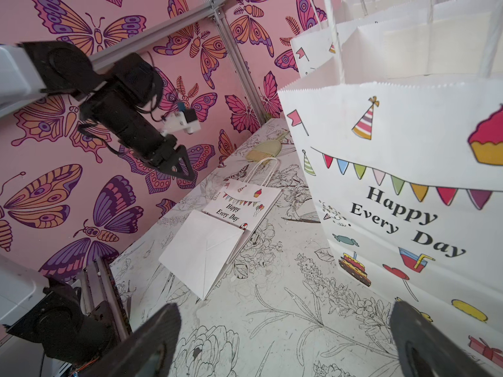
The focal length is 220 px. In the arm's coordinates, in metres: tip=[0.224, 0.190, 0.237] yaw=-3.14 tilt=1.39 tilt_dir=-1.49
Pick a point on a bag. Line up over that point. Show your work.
Bag: at (453, 168)
Going straight down, the gripper lands: below the picture
Error right in the picture ≈ 0.099 m
Error up in the picture ≈ 0.061 m
Picture right, in the arm's axes = (cos(yaw), sin(yaw)) = (cos(-3.14), sin(-3.14)) = (-1.000, -0.002)
Picture up, in the arm's axes = (-sin(yaw), cos(yaw)) = (0.002, -1.000)
Move = error right · picture right + error up · picture up = 0.099 · (-1.000, -0.002) + 0.061 · (0.002, -1.000) = (-0.099, -0.061) m
Goal = tip + move = (0.224, 0.190) + (-0.099, -0.061) = (0.125, 0.129) m
Distance to move = √((-0.099)² + (-0.061)²) = 0.116 m
Lined up already (within 0.02 m)? 0.116 ≥ 0.02, so no
